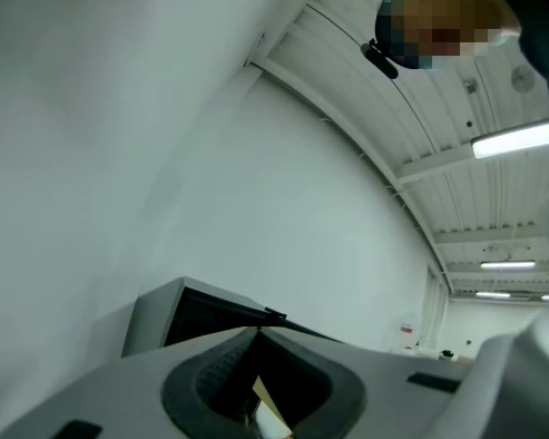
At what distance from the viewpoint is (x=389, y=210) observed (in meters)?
1.984

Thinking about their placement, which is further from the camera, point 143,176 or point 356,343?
point 356,343

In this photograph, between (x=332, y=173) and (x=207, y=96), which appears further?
(x=332, y=173)

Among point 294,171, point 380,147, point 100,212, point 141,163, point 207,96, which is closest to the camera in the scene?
point 100,212

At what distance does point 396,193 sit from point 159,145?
264.2 centimetres

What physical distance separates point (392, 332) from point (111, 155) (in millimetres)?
2942

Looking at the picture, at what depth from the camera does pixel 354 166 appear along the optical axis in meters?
1.743

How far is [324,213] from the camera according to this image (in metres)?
1.344

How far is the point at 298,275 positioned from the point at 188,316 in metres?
0.796

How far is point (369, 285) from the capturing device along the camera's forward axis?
150.4cm

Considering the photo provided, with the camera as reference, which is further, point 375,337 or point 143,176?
point 375,337

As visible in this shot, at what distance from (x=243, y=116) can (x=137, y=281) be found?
125.4 centimetres

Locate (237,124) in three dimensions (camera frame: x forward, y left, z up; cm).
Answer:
(111.5, 24.6, 68.4)

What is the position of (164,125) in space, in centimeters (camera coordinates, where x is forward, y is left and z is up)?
(64.1, 49.1, 45.3)

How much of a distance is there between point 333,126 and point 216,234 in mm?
1670

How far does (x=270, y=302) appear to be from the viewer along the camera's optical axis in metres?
0.953

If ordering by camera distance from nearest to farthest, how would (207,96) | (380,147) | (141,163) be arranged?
(141,163), (207,96), (380,147)

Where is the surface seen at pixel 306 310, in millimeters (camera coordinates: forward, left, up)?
(1083, -241, -636)

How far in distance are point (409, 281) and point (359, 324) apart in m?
1.375

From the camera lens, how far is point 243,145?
109.7 centimetres

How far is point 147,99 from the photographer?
45.6cm

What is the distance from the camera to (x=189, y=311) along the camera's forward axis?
455mm

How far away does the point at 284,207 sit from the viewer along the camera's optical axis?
1.149 m
